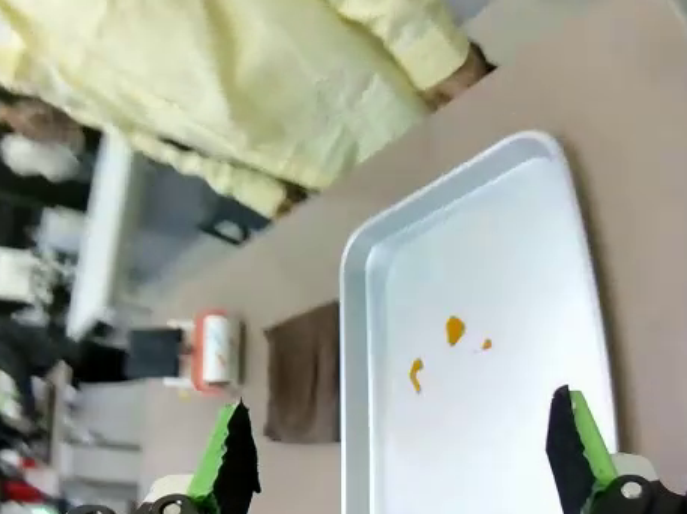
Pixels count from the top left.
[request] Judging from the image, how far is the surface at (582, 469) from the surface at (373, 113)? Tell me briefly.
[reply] 22.8 inches
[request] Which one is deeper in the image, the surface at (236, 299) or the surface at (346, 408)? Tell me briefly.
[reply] The more distant is the surface at (236, 299).
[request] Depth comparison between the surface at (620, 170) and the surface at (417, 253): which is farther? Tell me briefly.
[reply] The surface at (417, 253) sits farther back.
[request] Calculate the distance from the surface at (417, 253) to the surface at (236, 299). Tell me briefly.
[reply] About 16.0 inches.
